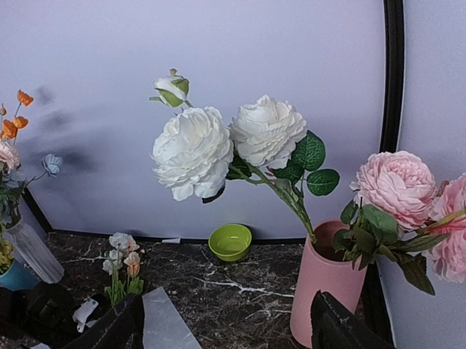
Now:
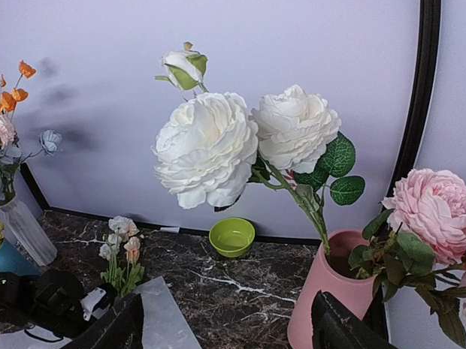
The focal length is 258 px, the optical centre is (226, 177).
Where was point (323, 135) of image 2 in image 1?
[289, 135]
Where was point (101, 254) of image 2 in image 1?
[104, 270]
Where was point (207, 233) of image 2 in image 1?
[206, 241]
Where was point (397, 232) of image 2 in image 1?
[361, 206]
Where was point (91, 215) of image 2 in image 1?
[94, 234]
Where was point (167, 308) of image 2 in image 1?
[174, 313]
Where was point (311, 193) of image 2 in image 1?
[290, 186]
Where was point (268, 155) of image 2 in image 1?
[245, 155]
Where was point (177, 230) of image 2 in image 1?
[178, 241]
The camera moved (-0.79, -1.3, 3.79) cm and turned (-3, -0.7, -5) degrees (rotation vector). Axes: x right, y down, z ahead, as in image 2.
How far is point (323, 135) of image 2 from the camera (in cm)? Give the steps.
Match in image 1: (289, 135)
Lens distortion: too large to triangulate
Depth ≈ 17.8 cm
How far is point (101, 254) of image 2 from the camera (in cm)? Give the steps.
Match in image 1: (104, 270)
Lens distortion: too large to triangulate
Depth ≈ 63.6 cm
